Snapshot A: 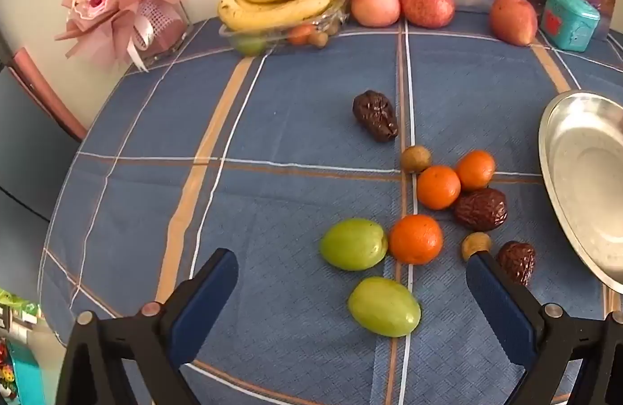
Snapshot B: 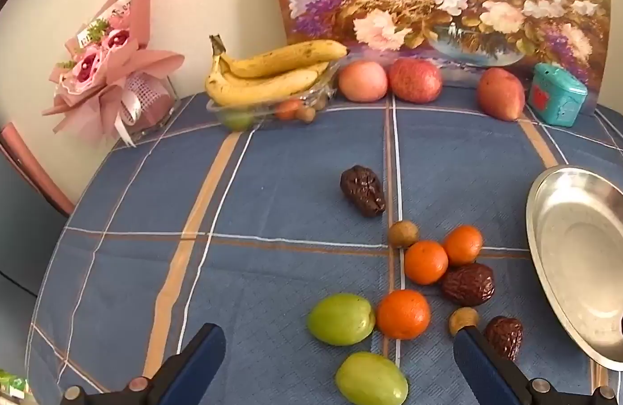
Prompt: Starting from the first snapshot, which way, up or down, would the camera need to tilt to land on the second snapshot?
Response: Up.

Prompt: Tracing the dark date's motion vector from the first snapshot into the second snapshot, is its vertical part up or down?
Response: Down.

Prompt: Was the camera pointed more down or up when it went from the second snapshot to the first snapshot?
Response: Down.

